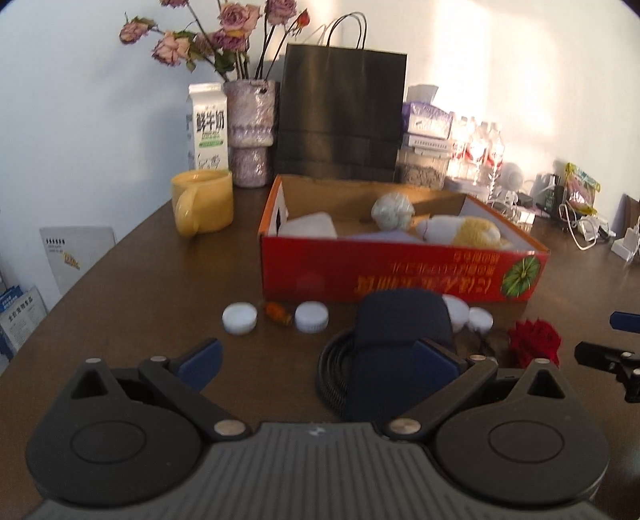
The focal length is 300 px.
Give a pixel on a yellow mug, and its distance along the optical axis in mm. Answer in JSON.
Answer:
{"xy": [202, 205], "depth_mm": 392}

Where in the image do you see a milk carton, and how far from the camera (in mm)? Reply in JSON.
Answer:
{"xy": [208, 126], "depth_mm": 512}

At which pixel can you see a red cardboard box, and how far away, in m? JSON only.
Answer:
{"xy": [400, 276], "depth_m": 0.275}

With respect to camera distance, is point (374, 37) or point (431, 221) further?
point (374, 37)

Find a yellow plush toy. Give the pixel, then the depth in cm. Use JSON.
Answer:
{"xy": [468, 231], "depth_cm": 31.4}

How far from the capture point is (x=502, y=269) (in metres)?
0.279

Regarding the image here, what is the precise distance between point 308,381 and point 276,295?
98 millimetres

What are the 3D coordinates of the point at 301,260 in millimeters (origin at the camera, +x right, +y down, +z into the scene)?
(-15, -6, 261)

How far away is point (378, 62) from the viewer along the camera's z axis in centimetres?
50.0

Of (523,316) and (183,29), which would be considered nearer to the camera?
(523,316)

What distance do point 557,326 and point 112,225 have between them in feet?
3.613

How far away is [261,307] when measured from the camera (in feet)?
0.913

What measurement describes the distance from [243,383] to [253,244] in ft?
0.744

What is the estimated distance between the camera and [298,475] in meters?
0.045

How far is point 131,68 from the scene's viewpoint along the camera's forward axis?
56.1 cm

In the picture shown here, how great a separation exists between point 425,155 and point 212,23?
612 millimetres

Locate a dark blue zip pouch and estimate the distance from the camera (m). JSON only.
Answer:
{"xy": [400, 340], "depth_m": 0.187}

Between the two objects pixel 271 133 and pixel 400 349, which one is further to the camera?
pixel 271 133

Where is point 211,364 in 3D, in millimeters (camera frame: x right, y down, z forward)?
(-45, 41, 115)

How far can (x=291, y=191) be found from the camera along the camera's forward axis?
1.491ft

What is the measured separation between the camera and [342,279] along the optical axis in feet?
0.897

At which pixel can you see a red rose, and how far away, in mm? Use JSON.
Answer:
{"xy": [534, 342], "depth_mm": 206}

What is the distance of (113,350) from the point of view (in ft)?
0.679
